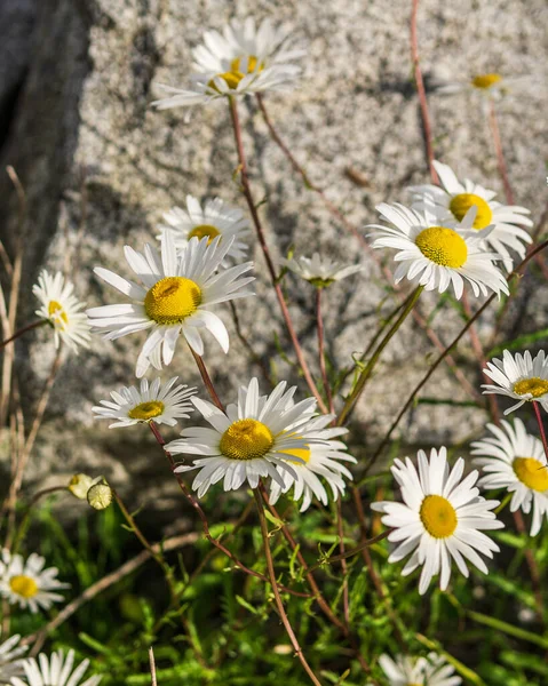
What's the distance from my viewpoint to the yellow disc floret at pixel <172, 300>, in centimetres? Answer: ~27.5 cm
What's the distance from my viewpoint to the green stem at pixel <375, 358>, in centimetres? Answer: ~29.4 cm
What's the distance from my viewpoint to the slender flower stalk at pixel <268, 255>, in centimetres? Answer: ~34.7 cm
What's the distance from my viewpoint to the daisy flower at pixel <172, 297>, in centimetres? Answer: ~27.6 cm
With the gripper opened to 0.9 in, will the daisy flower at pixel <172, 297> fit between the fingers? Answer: no
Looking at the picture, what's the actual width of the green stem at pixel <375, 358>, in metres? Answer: ~0.002 m
